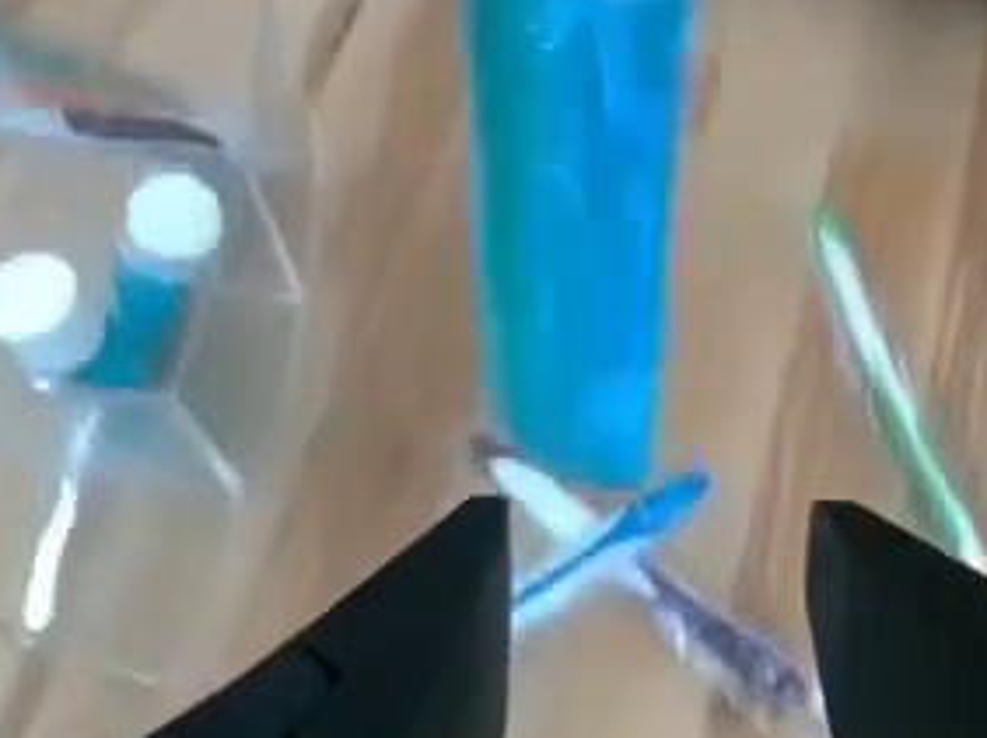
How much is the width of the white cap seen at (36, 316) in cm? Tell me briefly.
Around 2.8cm across.
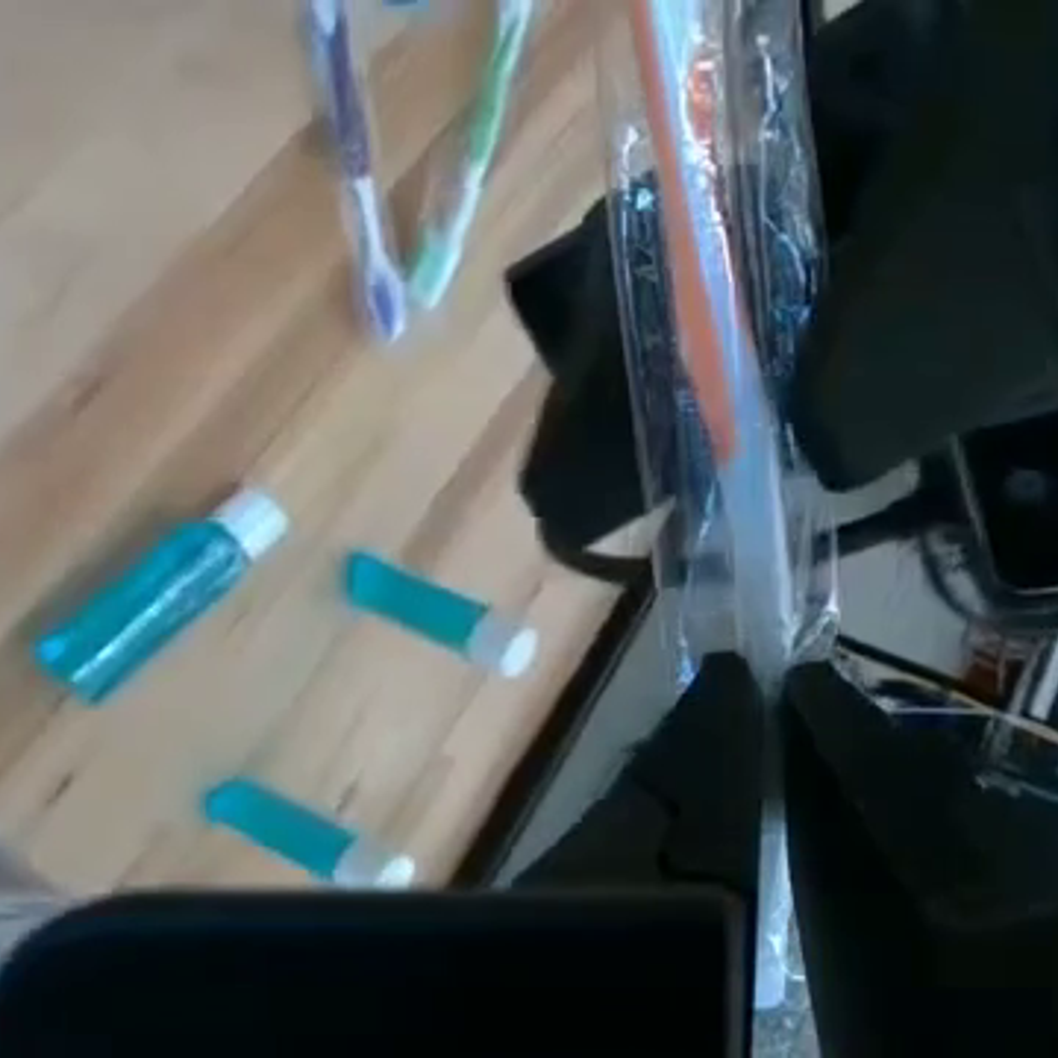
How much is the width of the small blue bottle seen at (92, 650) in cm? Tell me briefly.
Around 2.7cm across.
